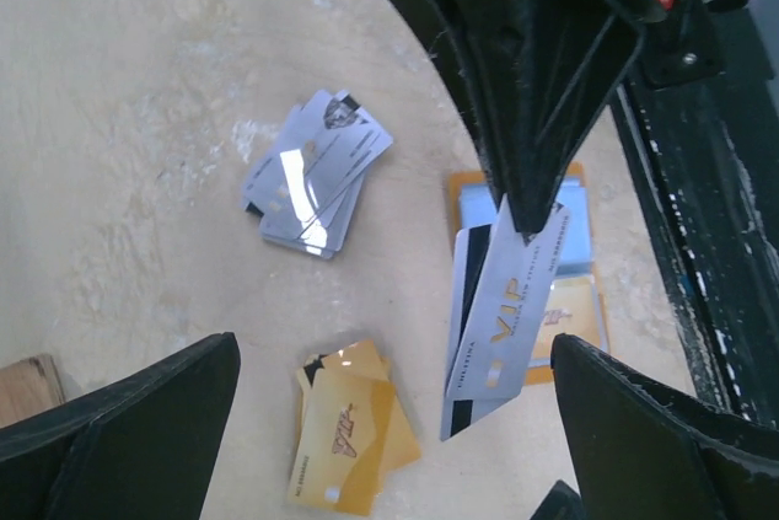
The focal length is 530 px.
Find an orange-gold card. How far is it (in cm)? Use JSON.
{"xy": [334, 478], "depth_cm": 33.6}
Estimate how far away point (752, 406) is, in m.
0.389
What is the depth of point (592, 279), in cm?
38.9
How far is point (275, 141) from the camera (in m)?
0.367
